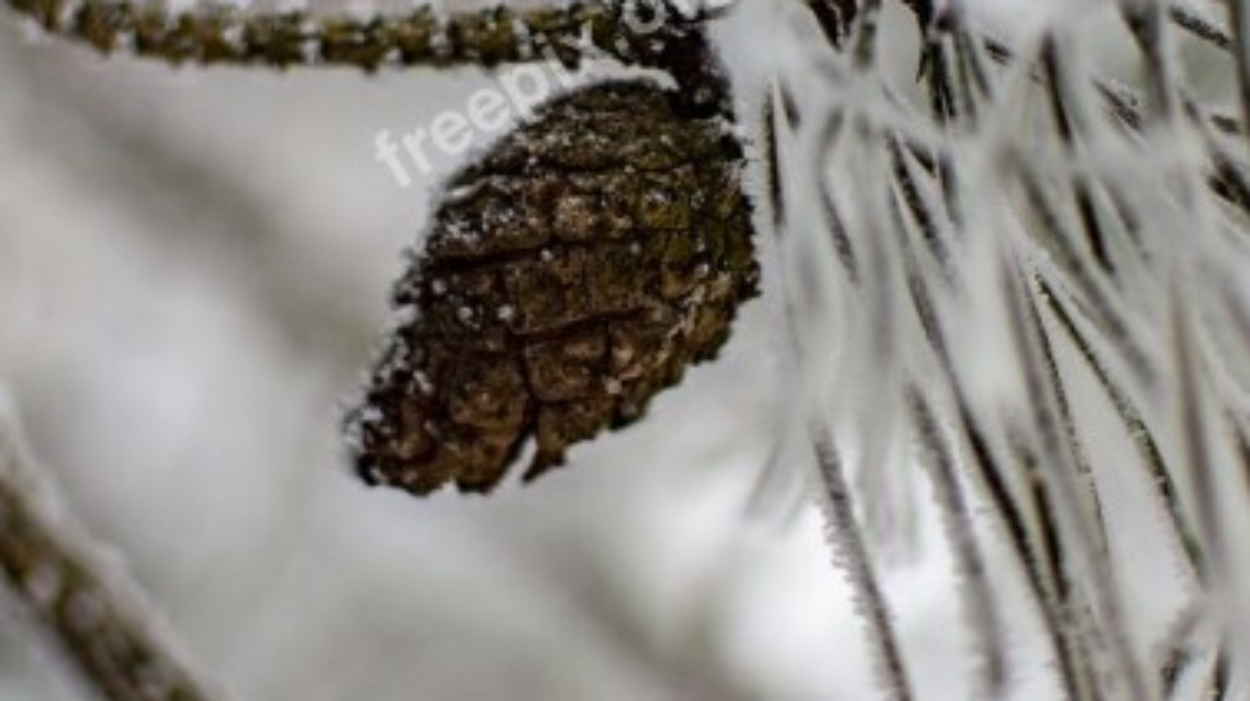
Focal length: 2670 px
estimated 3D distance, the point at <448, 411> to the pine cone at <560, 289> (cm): 1.4
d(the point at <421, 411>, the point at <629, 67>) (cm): 3.3
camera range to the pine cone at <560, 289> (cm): 21.0
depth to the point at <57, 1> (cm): 22.0
